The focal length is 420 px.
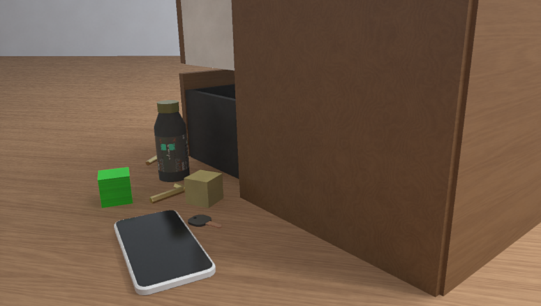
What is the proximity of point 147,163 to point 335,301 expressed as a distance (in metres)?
0.43

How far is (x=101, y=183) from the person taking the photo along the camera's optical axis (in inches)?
20.07

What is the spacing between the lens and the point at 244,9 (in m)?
0.46

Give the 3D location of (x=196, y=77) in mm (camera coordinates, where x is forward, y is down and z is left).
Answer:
(648, -116, 114)

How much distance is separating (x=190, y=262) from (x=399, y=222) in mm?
187

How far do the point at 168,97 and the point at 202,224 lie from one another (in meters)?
0.90

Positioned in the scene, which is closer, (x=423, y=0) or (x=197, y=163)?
(x=423, y=0)

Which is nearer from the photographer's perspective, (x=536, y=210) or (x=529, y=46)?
(x=529, y=46)

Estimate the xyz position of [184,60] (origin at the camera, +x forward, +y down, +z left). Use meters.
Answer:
(0.621, -0.137, 0.126)

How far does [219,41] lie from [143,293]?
0.33 meters

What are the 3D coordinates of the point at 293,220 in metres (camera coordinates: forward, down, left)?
(0.464, 0.074, -0.025)

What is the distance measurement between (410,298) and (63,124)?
0.88 metres

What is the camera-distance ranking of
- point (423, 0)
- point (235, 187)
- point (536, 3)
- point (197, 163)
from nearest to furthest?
point (423, 0)
point (536, 3)
point (235, 187)
point (197, 163)

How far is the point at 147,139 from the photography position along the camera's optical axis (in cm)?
82.9

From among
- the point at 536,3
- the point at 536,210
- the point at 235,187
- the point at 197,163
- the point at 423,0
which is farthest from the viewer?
the point at 197,163

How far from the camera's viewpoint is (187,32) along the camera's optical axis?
601 millimetres

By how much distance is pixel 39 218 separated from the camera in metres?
0.49

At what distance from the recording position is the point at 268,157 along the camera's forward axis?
47.6cm

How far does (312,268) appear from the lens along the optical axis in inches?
15.08

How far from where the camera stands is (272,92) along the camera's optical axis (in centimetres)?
44.7

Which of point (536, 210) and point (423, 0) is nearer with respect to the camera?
point (423, 0)

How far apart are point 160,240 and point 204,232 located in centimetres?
5.1

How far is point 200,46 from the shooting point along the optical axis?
582 millimetres
